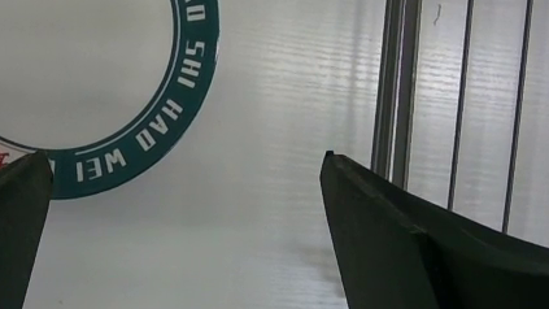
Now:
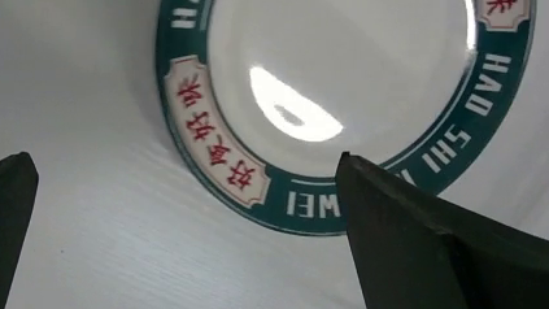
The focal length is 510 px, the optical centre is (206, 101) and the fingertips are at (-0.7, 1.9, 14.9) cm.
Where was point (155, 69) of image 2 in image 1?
out of view
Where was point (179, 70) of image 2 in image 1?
out of view
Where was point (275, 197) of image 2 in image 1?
[65, 175]
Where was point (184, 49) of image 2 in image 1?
out of view
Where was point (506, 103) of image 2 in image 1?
out of view
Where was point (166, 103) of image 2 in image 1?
out of view
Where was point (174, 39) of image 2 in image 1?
out of view
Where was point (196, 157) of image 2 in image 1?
out of view
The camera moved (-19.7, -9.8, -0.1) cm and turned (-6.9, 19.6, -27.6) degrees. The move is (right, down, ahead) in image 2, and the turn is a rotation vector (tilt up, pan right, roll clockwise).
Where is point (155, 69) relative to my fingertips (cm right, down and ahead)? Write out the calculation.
Match in image 1: out of view, so can't triangulate
Estimated depth ≈ 19.8 cm
Right of the camera = (x − centre x) × depth ÷ focal length = (155 − 206) × 19.8 ÷ 510 = -2.0 cm
Down from the camera = (y − centre y) × depth ÷ focal length = (69 − 101) × 19.8 ÷ 510 = -1.2 cm
Offset = (right, down, depth) − fingertips = (-2.0, -1.2, 19.8) − (-0.7, 1.9, 14.9) = (-1.3, -3.1, 4.9) cm
Between the fingers? no
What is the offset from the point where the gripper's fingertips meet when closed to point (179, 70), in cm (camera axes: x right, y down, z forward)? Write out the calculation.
Match in image 1: out of view, so can't triangulate
Estimated depth ≈ 20.6 cm
Right of the camera = (x − centre x) × depth ÷ focal length = (179 − 206) × 20.6 ÷ 510 = -1.1 cm
Down from the camera = (y − centre y) × depth ÷ focal length = (70 − 101) × 20.6 ÷ 510 = -1.3 cm
Offset = (right, down, depth) − fingertips = (-1.1, -1.3, 20.6) − (-0.7, 1.9, 14.9) = (-0.4, -3.2, 5.7) cm
Between the fingers? no
